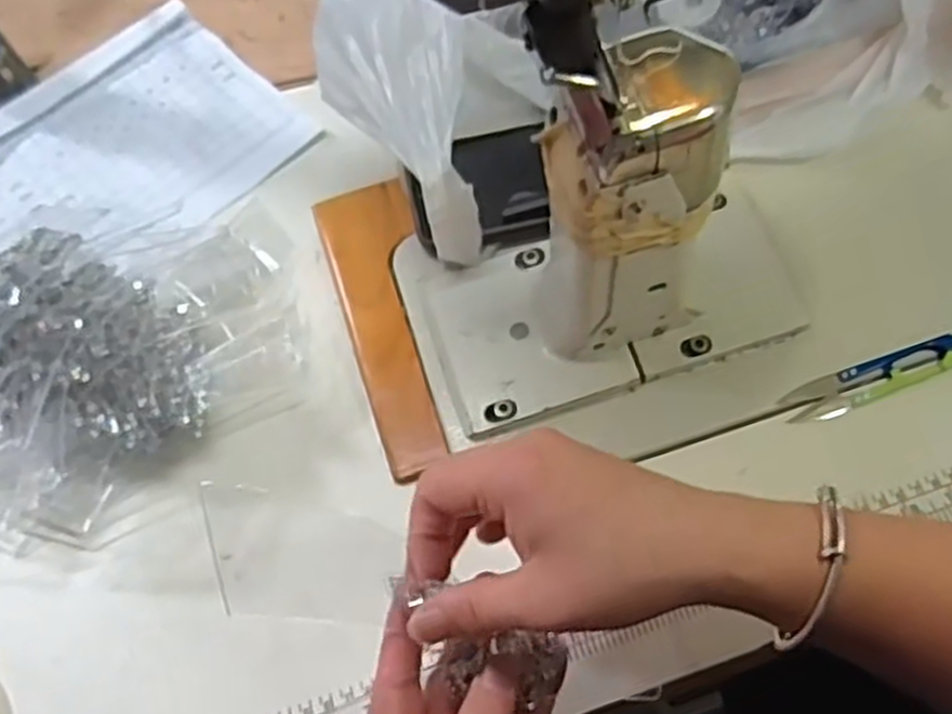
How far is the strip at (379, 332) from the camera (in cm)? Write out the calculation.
Edge pixels: (355, 191), (436, 463)
True span ≈ 16.7 cm
Apparent span = √((436 − 355)² + (463 − 191)²) = 284 px
Focal length ≈ 860 px
Depth = focal length × true span ÷ apparent span = 860 × 16.7 ÷ 284 = 50.6 cm
